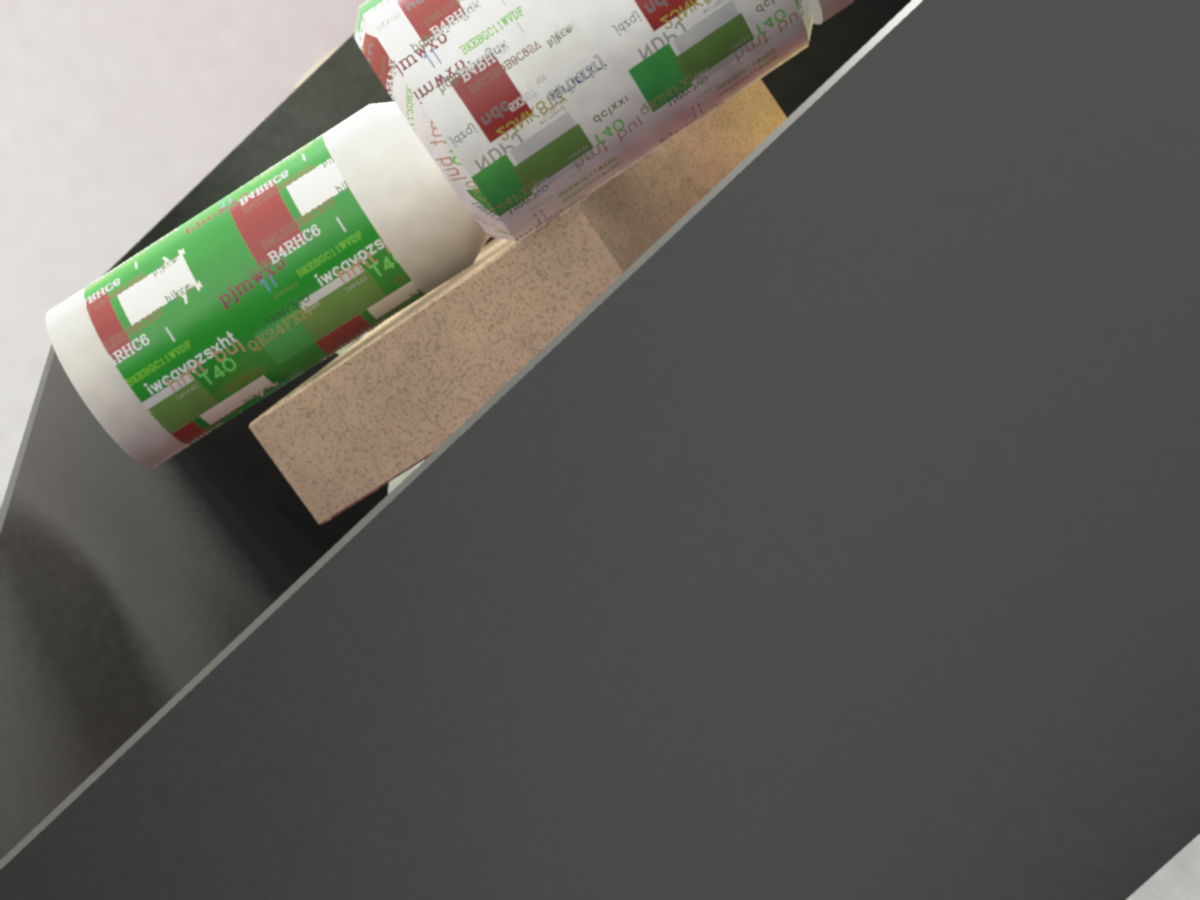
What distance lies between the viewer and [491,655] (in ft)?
1.335

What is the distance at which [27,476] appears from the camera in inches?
28.94

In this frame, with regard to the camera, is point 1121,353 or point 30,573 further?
point 30,573

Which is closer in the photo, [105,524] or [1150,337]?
[1150,337]

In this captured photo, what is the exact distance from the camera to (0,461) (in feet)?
12.208

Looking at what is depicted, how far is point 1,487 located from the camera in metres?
3.710

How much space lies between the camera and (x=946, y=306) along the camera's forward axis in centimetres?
40.3

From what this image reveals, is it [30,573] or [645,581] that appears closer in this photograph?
[645,581]

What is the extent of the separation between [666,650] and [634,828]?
3.7 centimetres

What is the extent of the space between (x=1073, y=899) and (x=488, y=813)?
0.407ft

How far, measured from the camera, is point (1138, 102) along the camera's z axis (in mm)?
398

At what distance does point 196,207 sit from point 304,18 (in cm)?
351.4

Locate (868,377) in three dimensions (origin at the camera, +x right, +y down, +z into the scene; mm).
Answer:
(50, -14, 404)

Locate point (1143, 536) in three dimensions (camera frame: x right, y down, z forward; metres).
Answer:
(0.106, 0.017, 0.423)

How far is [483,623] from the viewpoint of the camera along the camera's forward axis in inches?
15.93

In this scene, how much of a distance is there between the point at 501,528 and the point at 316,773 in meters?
0.059

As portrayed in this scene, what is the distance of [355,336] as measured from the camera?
2.358 ft
